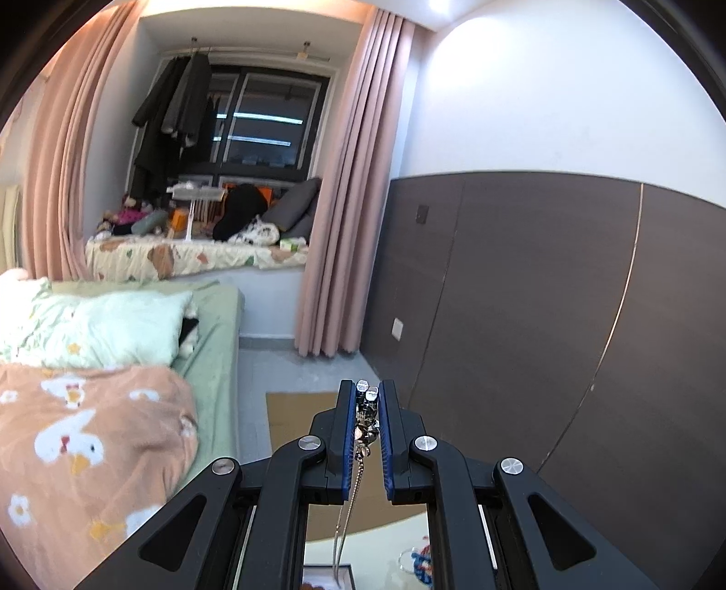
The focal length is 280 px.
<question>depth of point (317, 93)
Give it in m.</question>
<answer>2.19m</answer>
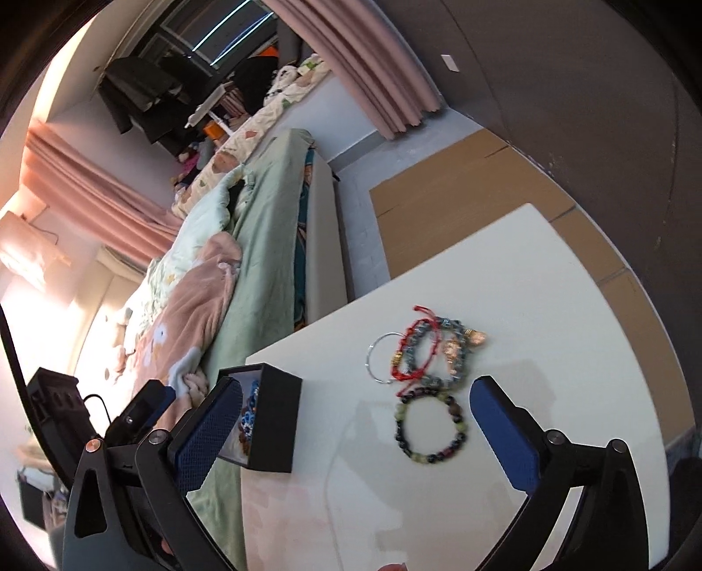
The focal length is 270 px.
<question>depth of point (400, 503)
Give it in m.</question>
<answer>0.18m</answer>
